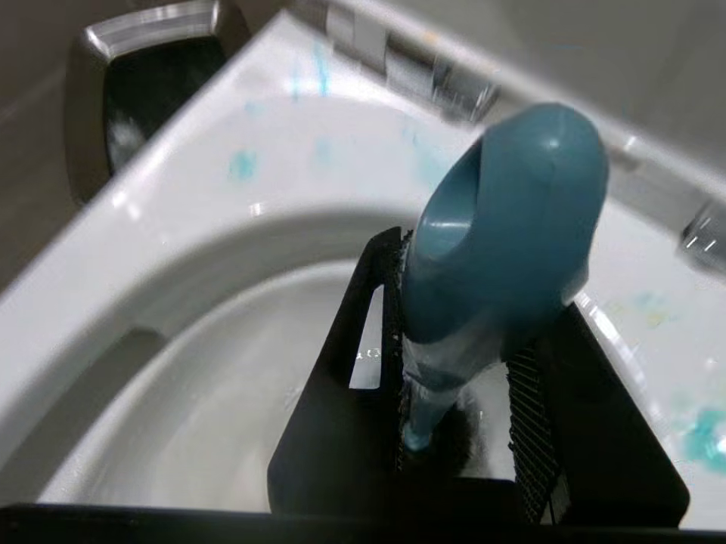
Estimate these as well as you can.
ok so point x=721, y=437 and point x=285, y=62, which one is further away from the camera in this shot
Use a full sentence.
From the camera's viewpoint, the farther of point x=721, y=437 and point x=285, y=62 is point x=285, y=62.

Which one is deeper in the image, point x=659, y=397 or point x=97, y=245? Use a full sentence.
Given point x=97, y=245 and point x=659, y=397, the farther one from the lens is point x=97, y=245.

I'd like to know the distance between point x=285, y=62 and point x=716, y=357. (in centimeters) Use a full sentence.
Going straight from point x=285, y=62 to point x=716, y=357 covers 26.7 cm.

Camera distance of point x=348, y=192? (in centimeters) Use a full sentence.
The estimated depth of point x=348, y=192 from the camera is 24.8 cm.

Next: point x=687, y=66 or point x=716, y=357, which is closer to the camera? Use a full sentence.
Looking at point x=687, y=66 and point x=716, y=357, the camera sits closer to point x=687, y=66.

